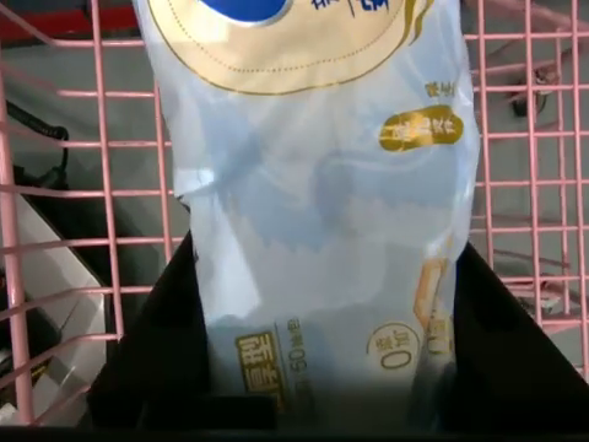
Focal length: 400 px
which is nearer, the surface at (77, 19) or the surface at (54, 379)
The surface at (54, 379)

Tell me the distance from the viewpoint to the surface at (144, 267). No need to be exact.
Roughly 77 cm

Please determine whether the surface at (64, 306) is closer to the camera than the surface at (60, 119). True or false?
True

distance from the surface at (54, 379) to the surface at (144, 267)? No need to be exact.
Roughly 24 cm

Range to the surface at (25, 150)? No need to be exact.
Roughly 67 cm

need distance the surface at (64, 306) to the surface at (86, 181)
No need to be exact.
Roughly 23 cm

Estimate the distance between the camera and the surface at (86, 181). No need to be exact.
Roughly 70 cm

